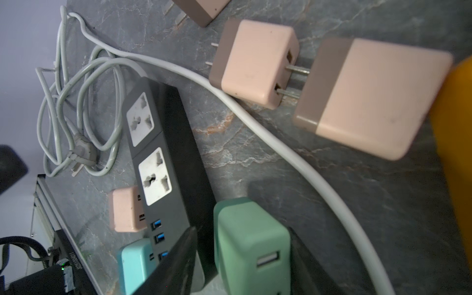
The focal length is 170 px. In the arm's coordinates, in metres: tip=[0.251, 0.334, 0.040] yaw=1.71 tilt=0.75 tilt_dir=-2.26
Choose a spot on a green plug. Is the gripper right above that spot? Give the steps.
Green plug: pixel (252, 255)
Going straight down, the gripper lands at: (236, 237)
Offset right in the picture ~ 0.020 m
Offset up in the picture ~ 0.005 m (measured in the arm's xy plane; from this camera angle, the point appears below the landing spot)
Picture right, in the arm's axes = (cos(yaw), sin(yaw)) = (cos(1.71), sin(1.71)) = (-0.139, 0.990)
Picture up, in the arm's axes = (-sin(yaw), cos(yaw)) = (-0.990, -0.139)
Move = offset right * picture right + offset up * picture up = 0.020 * (-0.139, 0.990) + 0.005 * (-0.990, -0.139) = (-0.008, 0.019) m
New position = tip + move = (0.251, 0.334) + (-0.008, 0.019) = (0.243, 0.353) m
Distance to move = sqrt((-0.008)**2 + 0.019**2) = 0.021 m
Lined up (within 0.02 m)? 0.021 >= 0.02, so no
